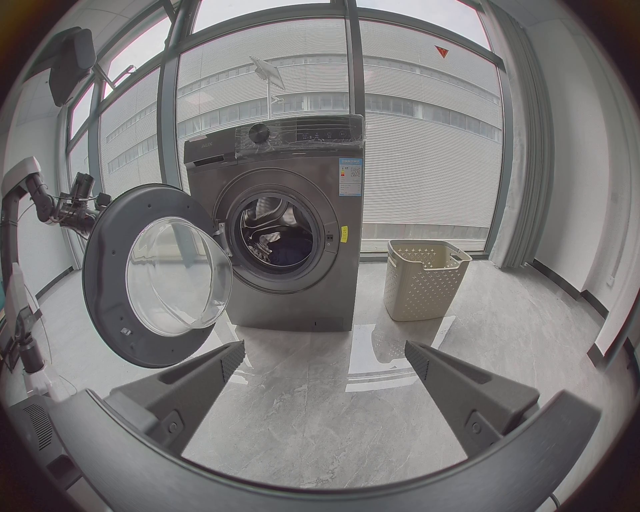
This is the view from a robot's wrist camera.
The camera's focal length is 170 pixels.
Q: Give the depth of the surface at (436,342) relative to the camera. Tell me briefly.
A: The surface at (436,342) sits about 653 millimetres away.
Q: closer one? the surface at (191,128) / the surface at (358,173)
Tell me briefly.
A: It's the surface at (358,173).
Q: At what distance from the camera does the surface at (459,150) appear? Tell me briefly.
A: About 990 millimetres.
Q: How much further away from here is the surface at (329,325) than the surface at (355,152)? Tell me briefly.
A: The surface at (329,325) is farther by 298 millimetres.
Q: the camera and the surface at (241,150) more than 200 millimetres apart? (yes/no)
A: yes
